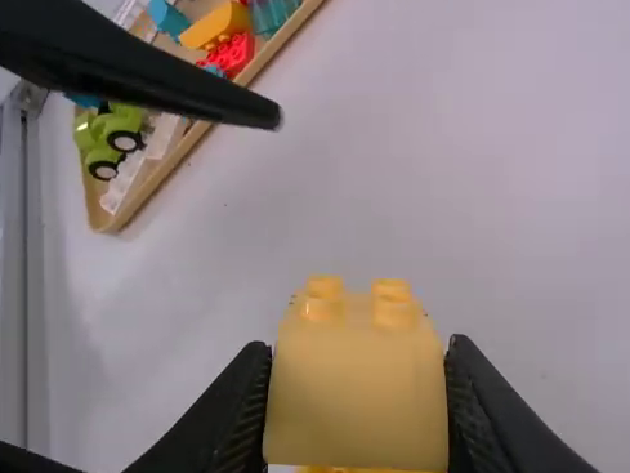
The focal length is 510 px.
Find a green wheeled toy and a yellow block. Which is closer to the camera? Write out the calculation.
Green wheeled toy: pixel (106, 135), depth ≈ 43.8 cm
Yellow block: pixel (357, 371), depth ≈ 8.8 cm
Compare the depths: 8.8 < 43.8
Closer to the camera: yellow block
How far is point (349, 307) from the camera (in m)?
0.108
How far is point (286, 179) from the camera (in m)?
0.336
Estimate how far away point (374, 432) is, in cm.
8.3
